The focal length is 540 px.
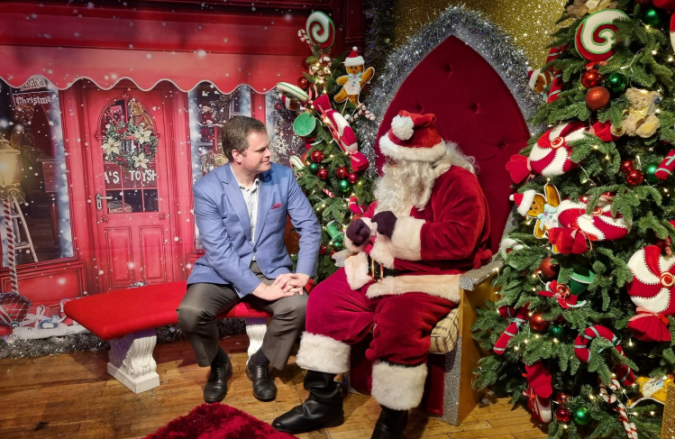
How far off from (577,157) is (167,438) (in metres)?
2.30

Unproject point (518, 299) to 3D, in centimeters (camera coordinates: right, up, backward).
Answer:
(88, -39, -261)

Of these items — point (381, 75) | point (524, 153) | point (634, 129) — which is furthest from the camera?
point (381, 75)

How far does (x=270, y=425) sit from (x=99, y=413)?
3.28ft

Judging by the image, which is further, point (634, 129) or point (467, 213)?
point (467, 213)

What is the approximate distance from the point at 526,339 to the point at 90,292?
3161 mm

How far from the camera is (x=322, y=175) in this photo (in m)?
3.84

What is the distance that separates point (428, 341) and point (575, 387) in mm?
773

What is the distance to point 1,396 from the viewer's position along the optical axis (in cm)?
325

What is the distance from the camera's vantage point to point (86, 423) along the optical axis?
2.92m

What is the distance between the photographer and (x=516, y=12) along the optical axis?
317cm

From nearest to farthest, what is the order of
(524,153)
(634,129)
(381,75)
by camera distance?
(634,129) < (524,153) < (381,75)

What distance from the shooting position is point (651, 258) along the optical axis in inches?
87.8

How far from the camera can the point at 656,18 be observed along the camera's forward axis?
7.18 ft

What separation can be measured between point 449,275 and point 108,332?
1.91m

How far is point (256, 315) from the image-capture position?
331 cm

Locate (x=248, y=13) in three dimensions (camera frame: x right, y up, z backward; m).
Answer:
(-0.67, 1.54, -4.07)

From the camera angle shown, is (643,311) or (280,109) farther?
(280,109)

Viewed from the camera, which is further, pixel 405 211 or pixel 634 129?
pixel 405 211

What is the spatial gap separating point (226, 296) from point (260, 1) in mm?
2240

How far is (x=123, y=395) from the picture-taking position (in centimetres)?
322

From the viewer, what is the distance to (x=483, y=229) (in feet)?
9.48

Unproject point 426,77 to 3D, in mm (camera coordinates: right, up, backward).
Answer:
(579, 919, -3517)
